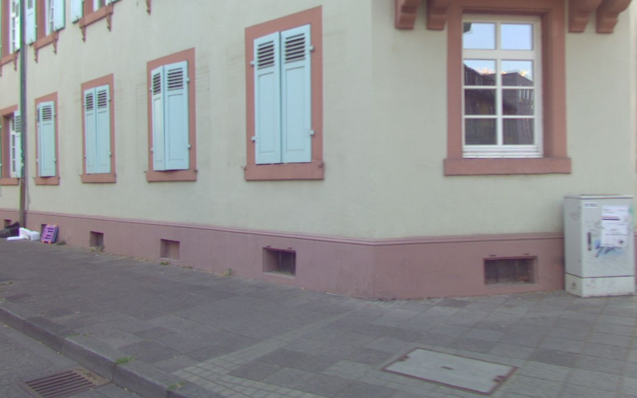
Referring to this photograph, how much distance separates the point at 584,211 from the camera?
18.1 feet

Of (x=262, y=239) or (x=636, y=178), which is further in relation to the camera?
(x=262, y=239)

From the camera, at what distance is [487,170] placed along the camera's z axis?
5802mm

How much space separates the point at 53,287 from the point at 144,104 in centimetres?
535

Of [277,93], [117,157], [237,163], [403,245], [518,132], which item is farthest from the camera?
[117,157]

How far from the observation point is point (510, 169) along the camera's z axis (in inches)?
230

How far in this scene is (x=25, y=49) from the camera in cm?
1312

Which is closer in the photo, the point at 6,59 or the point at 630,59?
the point at 630,59

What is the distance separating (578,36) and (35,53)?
38.2 feet

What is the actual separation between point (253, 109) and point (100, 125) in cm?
450

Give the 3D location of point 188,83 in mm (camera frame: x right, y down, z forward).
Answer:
(-1943, -1691, 8101)

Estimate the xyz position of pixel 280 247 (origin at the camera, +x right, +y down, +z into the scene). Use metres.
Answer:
(-0.47, 0.58, 6.74)

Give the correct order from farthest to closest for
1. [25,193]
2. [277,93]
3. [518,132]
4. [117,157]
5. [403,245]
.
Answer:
[25,193] → [117,157] → [277,93] → [518,132] → [403,245]

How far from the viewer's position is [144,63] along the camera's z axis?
9020 millimetres

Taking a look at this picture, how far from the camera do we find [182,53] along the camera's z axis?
8254mm

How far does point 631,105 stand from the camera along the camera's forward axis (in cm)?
596

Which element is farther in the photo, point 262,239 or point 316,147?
point 262,239

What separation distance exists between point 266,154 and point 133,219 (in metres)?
3.70

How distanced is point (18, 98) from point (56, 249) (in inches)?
183

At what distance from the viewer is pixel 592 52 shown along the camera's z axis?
5913 millimetres

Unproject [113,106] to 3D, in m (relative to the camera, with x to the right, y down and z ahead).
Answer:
(-3.71, -1.64, 9.86)

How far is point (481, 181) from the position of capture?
583cm

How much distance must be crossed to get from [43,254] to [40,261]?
0.89 m
